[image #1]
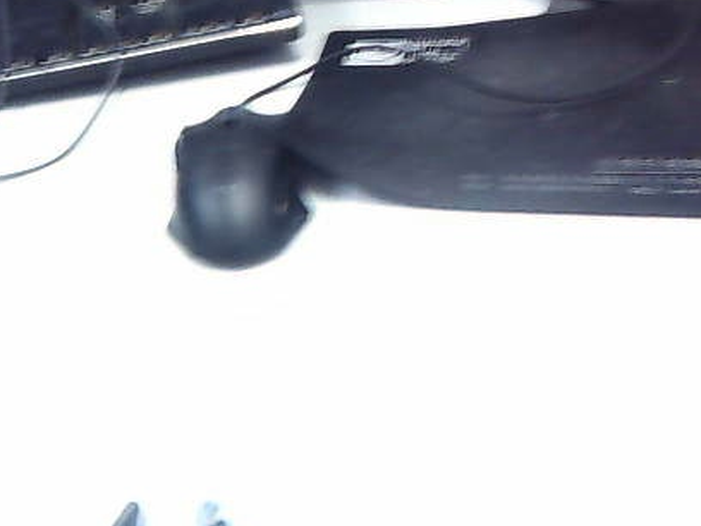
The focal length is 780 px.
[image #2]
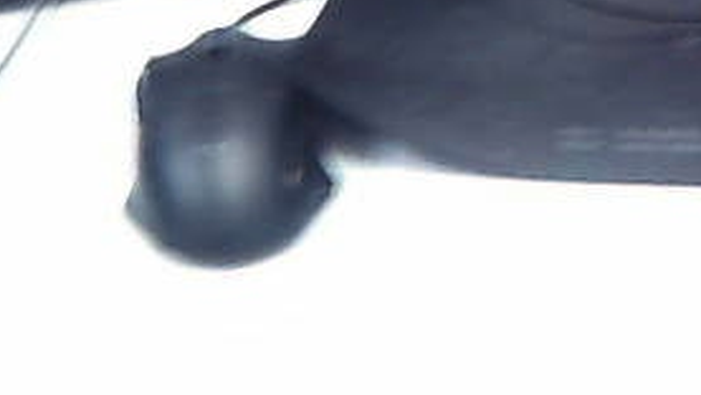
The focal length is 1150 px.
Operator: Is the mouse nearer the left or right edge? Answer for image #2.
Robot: left
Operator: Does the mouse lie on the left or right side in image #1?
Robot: left
